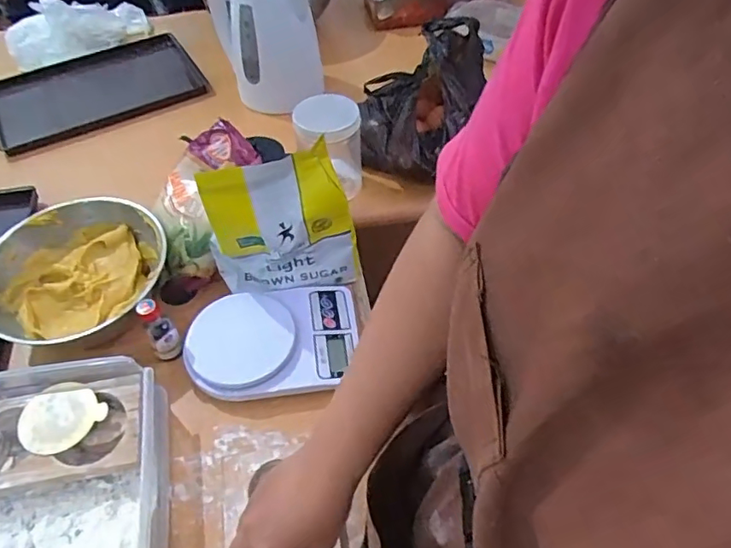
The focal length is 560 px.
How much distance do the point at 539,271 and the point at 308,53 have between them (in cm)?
88.4

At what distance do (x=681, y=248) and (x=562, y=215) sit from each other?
0.137ft

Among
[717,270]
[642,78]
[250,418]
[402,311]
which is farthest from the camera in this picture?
[250,418]

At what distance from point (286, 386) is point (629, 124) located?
1.594ft

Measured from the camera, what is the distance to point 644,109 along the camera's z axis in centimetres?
19.4

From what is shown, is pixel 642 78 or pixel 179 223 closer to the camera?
pixel 642 78

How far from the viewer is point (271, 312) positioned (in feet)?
2.167

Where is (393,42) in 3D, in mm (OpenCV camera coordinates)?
(56, -485, 1180)

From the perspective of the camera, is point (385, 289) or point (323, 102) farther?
point (323, 102)

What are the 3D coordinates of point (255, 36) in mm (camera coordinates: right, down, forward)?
(-180, -388, 910)

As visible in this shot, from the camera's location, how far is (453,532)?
0.352 m

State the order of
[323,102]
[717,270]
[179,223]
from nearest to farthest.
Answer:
[717,270] → [179,223] → [323,102]

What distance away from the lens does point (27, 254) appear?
702mm

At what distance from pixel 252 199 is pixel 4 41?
2.782 feet

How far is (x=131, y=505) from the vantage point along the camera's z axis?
546 millimetres

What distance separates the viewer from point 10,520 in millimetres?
540

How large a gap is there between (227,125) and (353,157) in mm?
211

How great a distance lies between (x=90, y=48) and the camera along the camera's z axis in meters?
1.151

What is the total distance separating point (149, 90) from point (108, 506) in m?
0.883

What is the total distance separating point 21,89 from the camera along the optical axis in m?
1.063

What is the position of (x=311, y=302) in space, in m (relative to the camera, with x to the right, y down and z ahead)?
(-0.067, 0.035, 0.688)

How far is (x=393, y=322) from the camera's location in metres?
0.444
